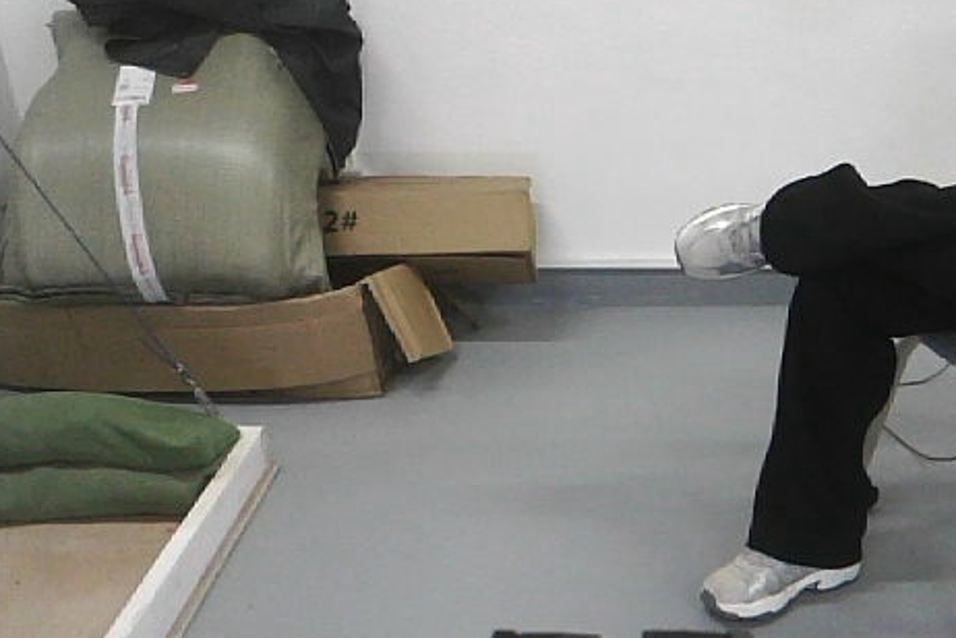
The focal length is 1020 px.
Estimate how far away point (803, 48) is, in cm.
243.8
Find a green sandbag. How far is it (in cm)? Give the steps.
Position in the image: (38, 427)
Opposite edges: (98, 465), (100, 395)
Size in the image = √((100 − 98)² + (465 − 395)²) = 70 px
True size ≈ 12.3 cm
Distance = focal length × true size / size in the image = 1020 × 12.3 / 70 = 179.2 cm
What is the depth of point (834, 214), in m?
1.35
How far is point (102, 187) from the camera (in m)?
2.02
